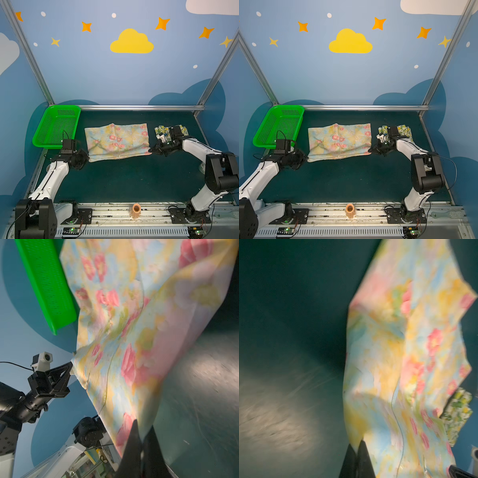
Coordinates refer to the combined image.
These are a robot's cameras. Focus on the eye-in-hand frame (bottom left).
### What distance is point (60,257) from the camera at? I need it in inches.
The depth is 17.9 inches.

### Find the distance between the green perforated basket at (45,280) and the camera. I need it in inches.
18.1 inches, roughly.

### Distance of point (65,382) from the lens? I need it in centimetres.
I'd estimate 41.0 centimetres.

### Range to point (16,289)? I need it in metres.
Roughly 0.613 metres.

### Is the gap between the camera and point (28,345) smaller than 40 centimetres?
no

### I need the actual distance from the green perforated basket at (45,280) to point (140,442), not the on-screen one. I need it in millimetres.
About 538 millimetres apart.

